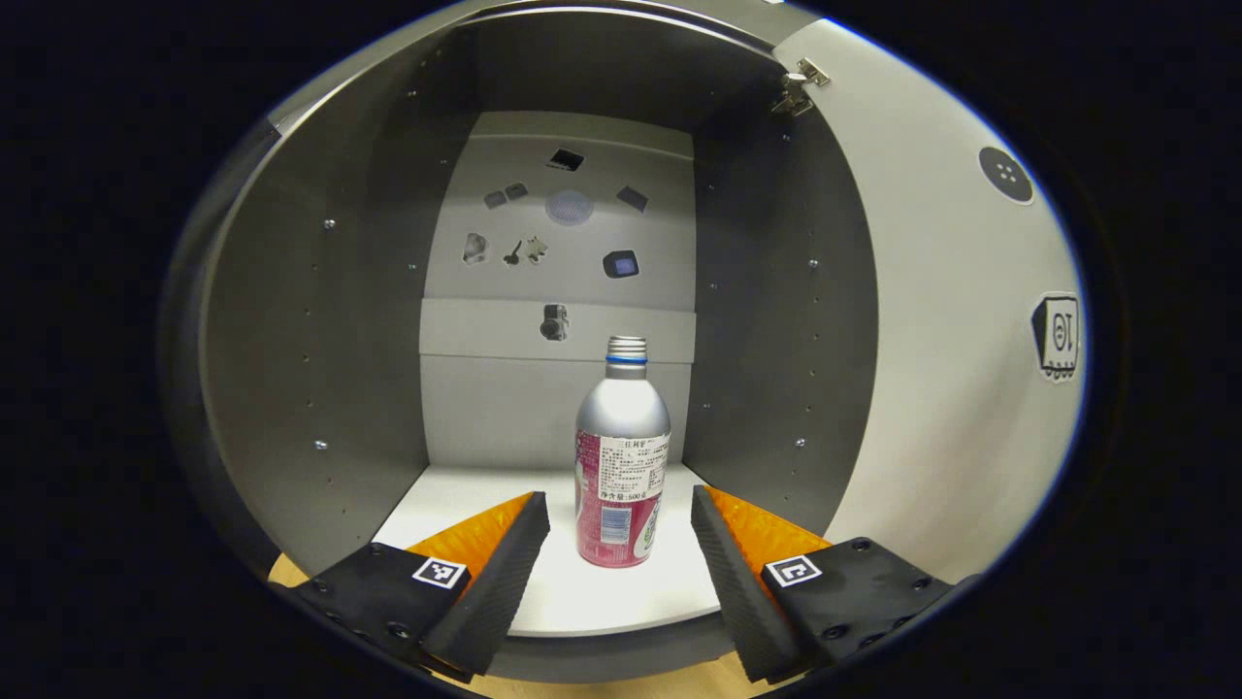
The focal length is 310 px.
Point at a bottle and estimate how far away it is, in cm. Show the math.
Location: (623, 414)
Edge pixels: (577, 450), (667, 453)
Span in the image = sqrt((667 - 577)^2 + (453 - 450)^2) = 90 px
Real span: about 5.6 cm
Depth = focal length * real span / span in the image = 310 * 5.6 / 90 = 19.3 cm
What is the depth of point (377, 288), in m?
0.209
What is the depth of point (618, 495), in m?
0.175
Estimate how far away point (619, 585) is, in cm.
16.5
